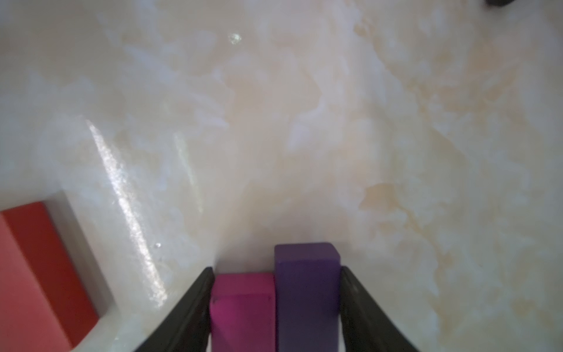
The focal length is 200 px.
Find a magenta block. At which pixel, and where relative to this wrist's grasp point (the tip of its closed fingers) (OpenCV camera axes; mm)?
(242, 304), offset (-14, 3, -12)

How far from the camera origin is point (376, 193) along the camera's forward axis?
0.339 ft

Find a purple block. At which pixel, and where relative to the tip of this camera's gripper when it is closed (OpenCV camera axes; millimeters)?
(306,289), offset (13, -1, -8)

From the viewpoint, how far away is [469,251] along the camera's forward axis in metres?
0.112

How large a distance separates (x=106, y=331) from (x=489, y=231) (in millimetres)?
211

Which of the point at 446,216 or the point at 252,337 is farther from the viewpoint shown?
the point at 446,216

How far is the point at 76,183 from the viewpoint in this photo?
89 millimetres

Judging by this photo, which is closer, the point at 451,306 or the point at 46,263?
the point at 46,263

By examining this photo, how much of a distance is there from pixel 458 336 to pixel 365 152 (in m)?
0.120

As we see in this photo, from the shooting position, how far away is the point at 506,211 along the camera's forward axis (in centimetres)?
11.2

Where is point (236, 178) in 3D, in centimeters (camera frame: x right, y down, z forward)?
(-1.9, 0.4, 9.5)

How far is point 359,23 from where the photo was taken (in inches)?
3.70

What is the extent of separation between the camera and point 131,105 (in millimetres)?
88

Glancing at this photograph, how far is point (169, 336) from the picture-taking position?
0.065 m

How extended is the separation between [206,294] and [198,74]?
3.64 inches

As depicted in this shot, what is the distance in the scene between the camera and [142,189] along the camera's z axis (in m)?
0.092

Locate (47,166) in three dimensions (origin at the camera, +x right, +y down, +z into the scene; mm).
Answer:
(-101, -1, 87)
